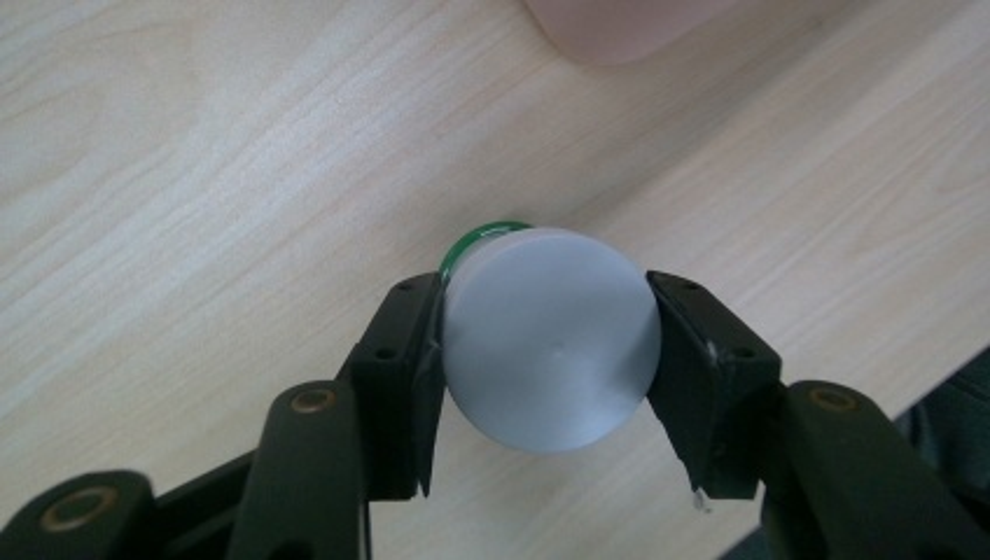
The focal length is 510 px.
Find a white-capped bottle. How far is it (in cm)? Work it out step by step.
Pixel: (545, 337)
Opposite edges: (548, 227), (548, 451)
Size in pixels = 451 − 227 = 224 px
True size ≈ 3.6 cm
Depth = focal length × true size / size in pixels = 510 × 3.6 / 224 = 8.2 cm
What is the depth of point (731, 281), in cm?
18.1
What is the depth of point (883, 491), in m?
0.051
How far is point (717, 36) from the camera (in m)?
0.165
